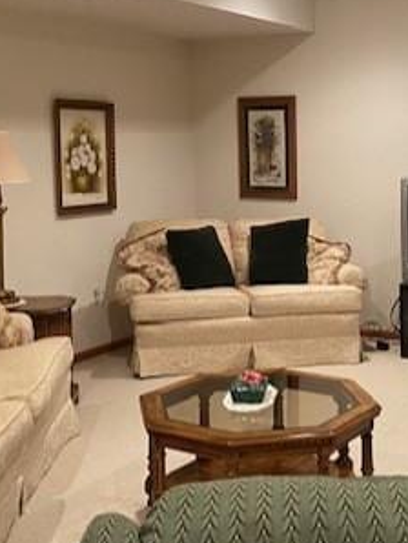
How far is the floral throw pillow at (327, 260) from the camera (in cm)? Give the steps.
Endpoints: (328, 238), (328, 285)
Real span ≈ 30.5 cm
Span in the image = 285 − 238 = 47 px
Focal length ≈ 900 px
Depth = focal length × real span ÷ span in the image = 900 × 30.5 ÷ 47 = 584.0 cm
